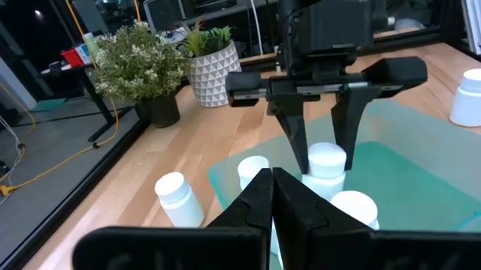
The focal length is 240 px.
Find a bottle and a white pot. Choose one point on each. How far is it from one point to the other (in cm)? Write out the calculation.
Bottle: at (179, 202), depth ~ 27.5 cm
White pot: at (211, 67), depth ~ 52.6 cm
Difference in the image plane ~ 22.7 cm
Depth difference = 52.6 - 27.5 = 25.1 cm
Total distance = sqrt(difference in the image plane**2 + depth difference**2) = sqrt(22.7**2 + 25.1**2) = 33.8 cm
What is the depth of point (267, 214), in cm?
6.6
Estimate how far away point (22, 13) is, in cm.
326.8
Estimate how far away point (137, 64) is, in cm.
44.2
